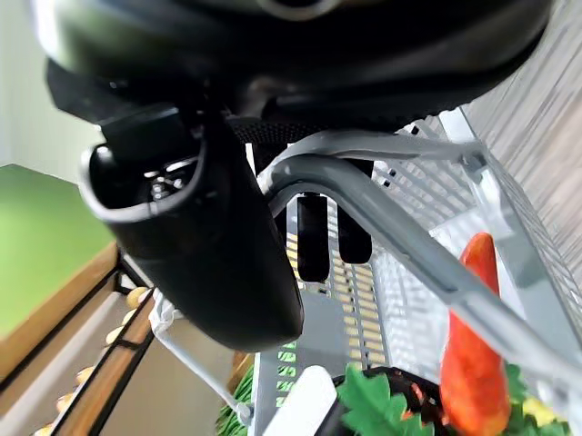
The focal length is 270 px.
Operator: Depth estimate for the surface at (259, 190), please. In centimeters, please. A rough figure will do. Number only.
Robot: 7
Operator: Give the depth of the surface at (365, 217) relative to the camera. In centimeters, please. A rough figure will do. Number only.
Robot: 8
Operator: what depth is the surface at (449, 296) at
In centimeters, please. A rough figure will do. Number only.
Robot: 8
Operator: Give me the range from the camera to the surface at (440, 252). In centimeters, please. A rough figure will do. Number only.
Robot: 8
